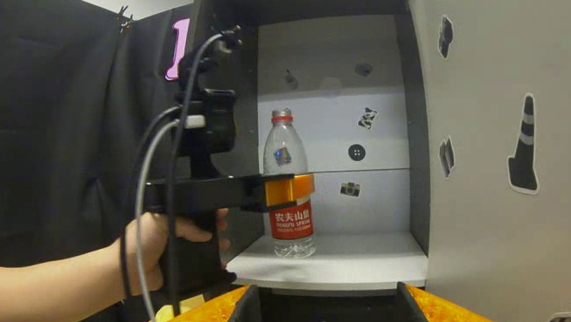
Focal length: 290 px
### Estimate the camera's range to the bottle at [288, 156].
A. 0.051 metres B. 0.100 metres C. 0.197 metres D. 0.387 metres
D. 0.387 metres

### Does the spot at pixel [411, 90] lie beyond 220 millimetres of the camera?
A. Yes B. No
A. Yes

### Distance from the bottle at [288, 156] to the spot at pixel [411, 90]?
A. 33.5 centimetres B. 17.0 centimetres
A. 33.5 centimetres

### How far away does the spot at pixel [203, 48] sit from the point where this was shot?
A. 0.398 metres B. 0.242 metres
B. 0.242 metres

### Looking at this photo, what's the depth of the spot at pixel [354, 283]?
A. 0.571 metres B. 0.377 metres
B. 0.377 metres

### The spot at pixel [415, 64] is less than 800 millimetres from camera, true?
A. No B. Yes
B. Yes

